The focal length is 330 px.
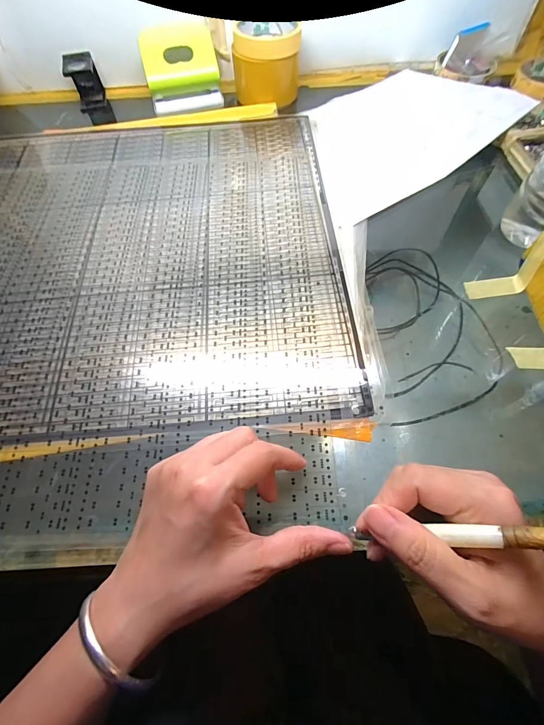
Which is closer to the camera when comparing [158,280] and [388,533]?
[388,533]

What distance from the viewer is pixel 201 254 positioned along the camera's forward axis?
339 mm

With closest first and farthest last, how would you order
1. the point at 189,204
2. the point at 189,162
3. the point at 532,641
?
the point at 532,641 → the point at 189,204 → the point at 189,162

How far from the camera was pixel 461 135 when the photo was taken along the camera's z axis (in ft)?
1.362

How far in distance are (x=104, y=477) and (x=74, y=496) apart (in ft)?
0.073

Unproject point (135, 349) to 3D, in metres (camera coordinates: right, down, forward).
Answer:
(-0.116, -0.011, 0.286)

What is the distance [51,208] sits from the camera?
1.261 feet

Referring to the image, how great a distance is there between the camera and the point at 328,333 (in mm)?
287

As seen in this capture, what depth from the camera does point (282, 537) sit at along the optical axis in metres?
0.194

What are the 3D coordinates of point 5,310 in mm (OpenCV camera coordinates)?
(-249, -48, 313)

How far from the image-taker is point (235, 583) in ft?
0.587

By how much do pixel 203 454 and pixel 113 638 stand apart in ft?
0.323

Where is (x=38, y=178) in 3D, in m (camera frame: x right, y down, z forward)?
(-0.290, -0.228, 0.416)

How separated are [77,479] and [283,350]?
0.181 meters

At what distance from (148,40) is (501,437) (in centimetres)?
68.5

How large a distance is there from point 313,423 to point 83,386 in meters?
0.188

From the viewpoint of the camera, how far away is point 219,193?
388 millimetres

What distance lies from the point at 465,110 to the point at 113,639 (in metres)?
0.623

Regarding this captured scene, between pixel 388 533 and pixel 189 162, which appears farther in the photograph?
pixel 189 162

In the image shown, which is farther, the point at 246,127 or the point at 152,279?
the point at 246,127

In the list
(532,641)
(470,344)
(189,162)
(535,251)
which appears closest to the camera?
(532,641)

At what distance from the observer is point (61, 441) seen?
253 millimetres

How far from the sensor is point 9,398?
271mm
